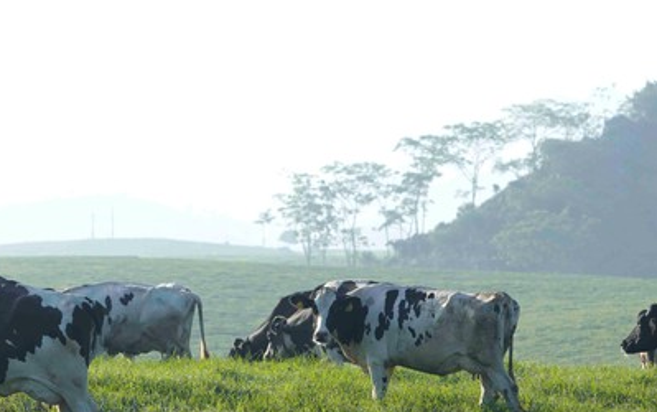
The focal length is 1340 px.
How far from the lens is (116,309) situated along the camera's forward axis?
2756 centimetres

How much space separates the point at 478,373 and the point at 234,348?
11703 mm

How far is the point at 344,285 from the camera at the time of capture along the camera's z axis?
69.0 feet

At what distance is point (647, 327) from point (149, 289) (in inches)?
402

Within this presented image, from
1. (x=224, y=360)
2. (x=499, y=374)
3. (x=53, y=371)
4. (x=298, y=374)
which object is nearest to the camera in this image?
(x=53, y=371)

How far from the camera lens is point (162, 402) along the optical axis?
18.0m

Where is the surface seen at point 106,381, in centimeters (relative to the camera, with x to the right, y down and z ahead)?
(-318, 252, 1955)

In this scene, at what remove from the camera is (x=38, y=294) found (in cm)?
1545

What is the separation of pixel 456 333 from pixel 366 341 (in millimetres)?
1491

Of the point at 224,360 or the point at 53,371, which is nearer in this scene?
the point at 53,371

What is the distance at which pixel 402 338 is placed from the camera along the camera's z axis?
1907cm

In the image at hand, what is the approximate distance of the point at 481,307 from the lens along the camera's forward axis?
18.4 m

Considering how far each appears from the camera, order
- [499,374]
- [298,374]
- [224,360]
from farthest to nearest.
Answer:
[224,360] → [298,374] → [499,374]

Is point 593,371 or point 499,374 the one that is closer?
point 499,374

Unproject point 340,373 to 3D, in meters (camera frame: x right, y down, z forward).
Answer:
(0.19, 2.71, 21.79)

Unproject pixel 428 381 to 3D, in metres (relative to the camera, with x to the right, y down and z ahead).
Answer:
(1.56, 2.73, 20.85)

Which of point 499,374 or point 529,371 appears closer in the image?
point 499,374

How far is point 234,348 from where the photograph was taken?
29.6 meters

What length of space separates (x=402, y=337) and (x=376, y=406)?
137 cm

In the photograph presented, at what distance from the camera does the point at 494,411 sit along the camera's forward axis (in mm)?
17828

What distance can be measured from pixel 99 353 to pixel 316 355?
427 centimetres

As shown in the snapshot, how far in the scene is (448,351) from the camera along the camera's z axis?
18666 mm

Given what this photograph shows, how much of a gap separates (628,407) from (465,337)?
8.12ft
